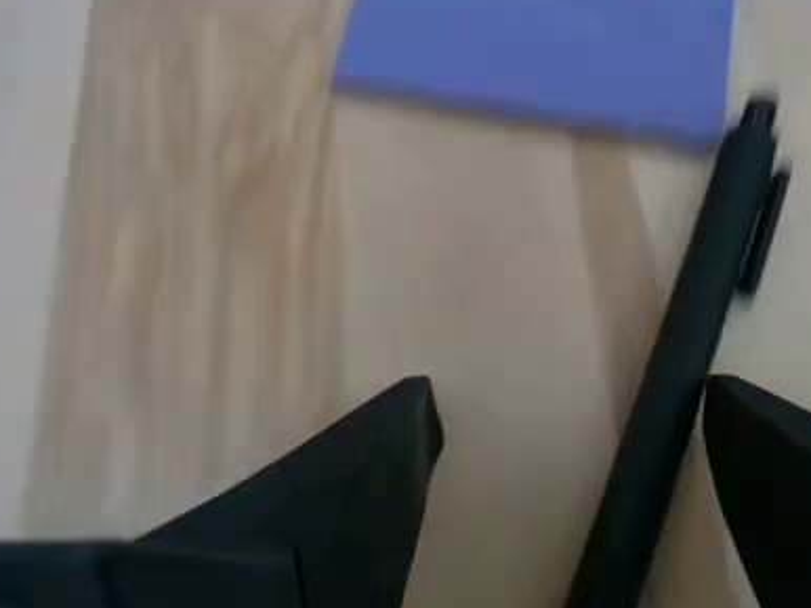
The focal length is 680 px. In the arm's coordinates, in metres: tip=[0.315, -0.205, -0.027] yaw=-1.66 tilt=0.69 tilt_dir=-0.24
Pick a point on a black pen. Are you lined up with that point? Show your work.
Black pen: pixel (683, 352)
Spot straight below the gripper: (566, 415)
Offset right in the picture ≈ 0.018 m
Offset up in the picture ≈ 0.009 m
Picture right, in the arm's axes = (cos(yaw), sin(yaw)) = (cos(-1.66), sin(-1.66)) = (-0.089, -0.996)
Picture up, in the arm's axes = (-sin(yaw), cos(yaw)) = (0.996, -0.089)
Move = offset right × picture right + offset up × picture up = 0.018 × (-0.089, -0.996) + 0.009 × (0.996, -0.089) = (0.007, -0.019) m
Target = tip + move = (0.315, -0.205) + (0.007, -0.019) = (0.322, -0.224) m
Length of the move = √(0.007² + (-0.019)²) = 0.02025 m
Lined up (within 0.02 m)? 0.02025 ≥ 0.02, so no
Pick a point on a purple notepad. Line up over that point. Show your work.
Purple notepad: pixel (547, 13)
Spot straight below the gripper: (566, 415)
Offset right in the picture ≈ -0.002 m
Offset up in the picture ≈ 0.079 m
Picture right, in the arm's axes = (cos(yaw), sin(yaw)) = (cos(-1.66), sin(-1.66)) = (-0.089, -0.996)
Picture up, in the arm's axes = (-sin(yaw), cos(yaw)) = (0.996, -0.089)
Move = offset right × picture right + offset up × picture up = -0.002 × (-0.089, -0.996) + 0.079 × (0.996, -0.089) = (0.079, -0.005) m
Target = tip + move = (0.315, -0.205) + (0.079, -0.005) = (0.394, -0.210) m
Length of the move = √(0.079² + (-0.005)²) = 0.079 m
Lined up before moving (within 0.02 m)? 0.079 ≥ 0.02, so no
